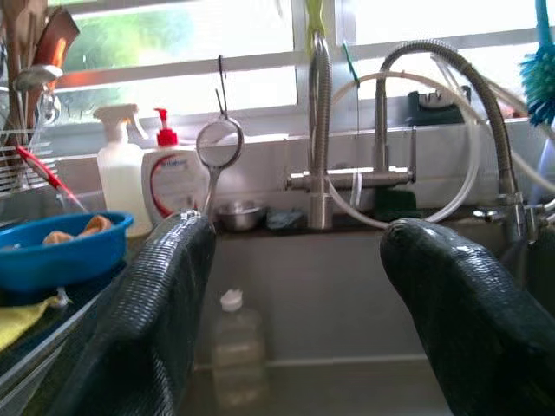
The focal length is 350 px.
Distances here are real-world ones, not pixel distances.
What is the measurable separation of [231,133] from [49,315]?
0.34 metres

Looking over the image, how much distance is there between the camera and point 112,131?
522mm

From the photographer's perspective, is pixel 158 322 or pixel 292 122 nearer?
pixel 158 322

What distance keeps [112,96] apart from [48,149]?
0.13 meters

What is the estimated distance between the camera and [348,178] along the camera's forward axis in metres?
0.49

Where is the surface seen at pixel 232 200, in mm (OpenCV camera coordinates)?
(-76, -8, 550)

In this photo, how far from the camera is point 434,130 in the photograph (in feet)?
1.72

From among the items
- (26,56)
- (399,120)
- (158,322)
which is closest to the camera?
(158,322)

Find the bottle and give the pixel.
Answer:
[236, 350]

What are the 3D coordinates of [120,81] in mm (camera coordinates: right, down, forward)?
(-259, -202, 556)

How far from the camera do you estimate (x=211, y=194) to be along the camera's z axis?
1.714 ft

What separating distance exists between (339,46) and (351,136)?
0.14 metres

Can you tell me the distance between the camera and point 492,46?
1.677 ft

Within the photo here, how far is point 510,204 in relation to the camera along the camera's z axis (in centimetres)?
36.3

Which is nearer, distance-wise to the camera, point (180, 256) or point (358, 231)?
point (180, 256)

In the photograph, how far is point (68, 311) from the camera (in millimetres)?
313

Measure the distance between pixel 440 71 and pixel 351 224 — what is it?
0.26m

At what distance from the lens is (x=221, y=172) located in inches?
21.33
